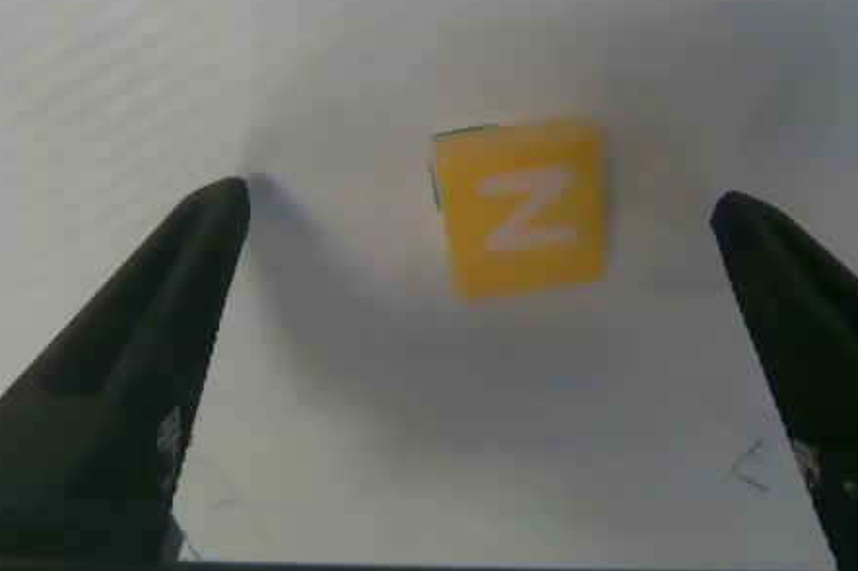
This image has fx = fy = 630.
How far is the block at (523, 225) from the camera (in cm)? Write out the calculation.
Real span: about 3.1 cm
Endpoints: (514, 127), (529, 288)
Span in the image = sqrt((529 - 514)^2 + (288 - 127)^2) = 162 px
Depth = focal length * real span / span in the image = 630 * 3.1 / 162 = 12.1 cm
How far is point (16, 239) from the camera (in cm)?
13.1
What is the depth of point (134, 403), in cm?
8.0
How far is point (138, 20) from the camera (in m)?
0.116
